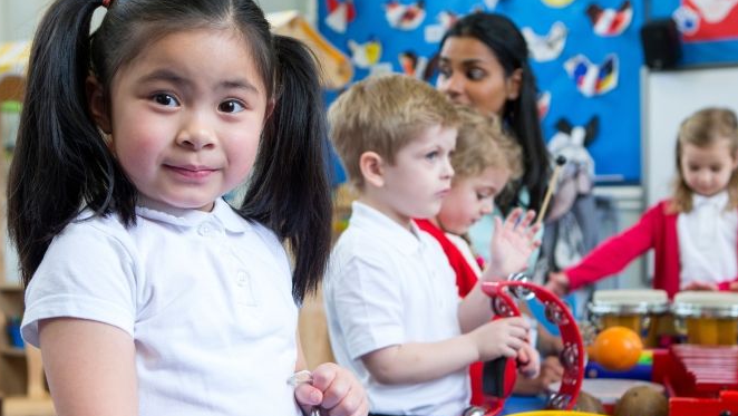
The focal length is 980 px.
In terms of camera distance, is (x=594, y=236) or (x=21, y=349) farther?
(x=21, y=349)

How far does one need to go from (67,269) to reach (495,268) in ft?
3.04

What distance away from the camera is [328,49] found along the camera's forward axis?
4.83 meters

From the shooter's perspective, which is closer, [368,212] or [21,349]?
[368,212]

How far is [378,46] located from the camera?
5850 millimetres

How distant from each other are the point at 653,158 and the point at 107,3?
4302 mm

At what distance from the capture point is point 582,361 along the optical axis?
1.56 metres

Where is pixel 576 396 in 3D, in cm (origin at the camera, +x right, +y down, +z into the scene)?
(33, 30, 156)

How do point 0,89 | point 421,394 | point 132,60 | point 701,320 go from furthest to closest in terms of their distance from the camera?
point 0,89 → point 701,320 → point 421,394 → point 132,60

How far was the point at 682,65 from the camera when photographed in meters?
4.96

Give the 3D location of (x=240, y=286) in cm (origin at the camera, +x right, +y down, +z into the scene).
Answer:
(-14, 8, 105)

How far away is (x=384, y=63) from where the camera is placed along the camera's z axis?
5.84 m

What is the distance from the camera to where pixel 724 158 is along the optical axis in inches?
119

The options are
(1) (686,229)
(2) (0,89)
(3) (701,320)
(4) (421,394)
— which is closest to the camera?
(4) (421,394)

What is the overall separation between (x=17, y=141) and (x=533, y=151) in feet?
5.17

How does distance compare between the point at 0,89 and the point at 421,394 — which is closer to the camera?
the point at 421,394

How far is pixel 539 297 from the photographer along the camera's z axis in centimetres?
160

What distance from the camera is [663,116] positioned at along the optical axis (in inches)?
195

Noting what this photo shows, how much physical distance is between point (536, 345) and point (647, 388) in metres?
0.48

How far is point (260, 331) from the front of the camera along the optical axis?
41.2 inches

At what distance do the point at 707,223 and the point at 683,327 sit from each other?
1116mm

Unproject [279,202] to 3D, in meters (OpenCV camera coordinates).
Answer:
(-0.11, -0.01, 1.22)

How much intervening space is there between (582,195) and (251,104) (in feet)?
6.79
